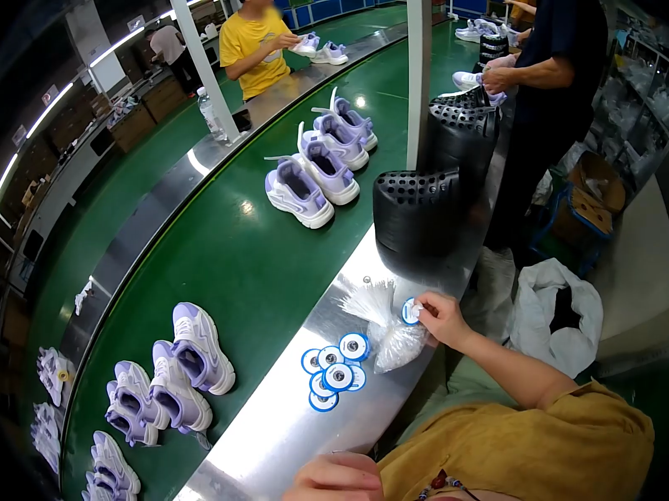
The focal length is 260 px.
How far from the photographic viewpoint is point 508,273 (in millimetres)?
892

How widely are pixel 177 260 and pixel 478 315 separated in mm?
1074

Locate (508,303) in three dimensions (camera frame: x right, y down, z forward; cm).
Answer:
(75.9, 24.6, 92.4)

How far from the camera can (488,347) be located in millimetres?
338

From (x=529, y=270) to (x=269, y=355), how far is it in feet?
3.555

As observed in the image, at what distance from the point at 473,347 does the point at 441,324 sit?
2.87 inches

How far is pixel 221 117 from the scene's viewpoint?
2.391ft

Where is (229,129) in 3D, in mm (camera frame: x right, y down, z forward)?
(-377, -421, 781)

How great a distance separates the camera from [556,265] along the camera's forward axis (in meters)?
0.818

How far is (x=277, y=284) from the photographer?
0.535 metres

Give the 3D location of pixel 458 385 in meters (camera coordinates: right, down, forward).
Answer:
(0.274, 0.310, 0.475)

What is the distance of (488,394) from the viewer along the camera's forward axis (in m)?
0.376

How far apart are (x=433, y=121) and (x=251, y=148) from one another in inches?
24.47

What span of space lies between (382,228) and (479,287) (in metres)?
0.676

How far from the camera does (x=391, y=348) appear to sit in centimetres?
39.9

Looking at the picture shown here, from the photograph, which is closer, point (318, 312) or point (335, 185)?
point (318, 312)

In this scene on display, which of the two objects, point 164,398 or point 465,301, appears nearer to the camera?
point 164,398

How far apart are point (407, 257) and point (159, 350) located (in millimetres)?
593

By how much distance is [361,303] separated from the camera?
46.0 cm

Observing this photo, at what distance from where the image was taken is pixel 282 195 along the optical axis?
1.934ft
